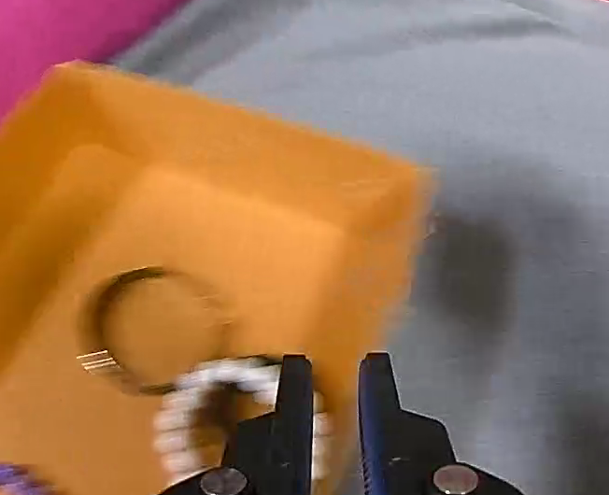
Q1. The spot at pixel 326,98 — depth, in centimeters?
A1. around 38.3 centimeters

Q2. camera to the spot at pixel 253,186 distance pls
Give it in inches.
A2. around 11.9 inches

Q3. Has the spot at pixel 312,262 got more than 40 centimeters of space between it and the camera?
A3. no

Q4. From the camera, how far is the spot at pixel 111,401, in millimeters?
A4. around 235 millimeters

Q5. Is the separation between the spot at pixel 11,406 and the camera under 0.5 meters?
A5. yes

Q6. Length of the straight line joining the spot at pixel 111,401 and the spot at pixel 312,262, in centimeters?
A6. around 12.0 centimeters

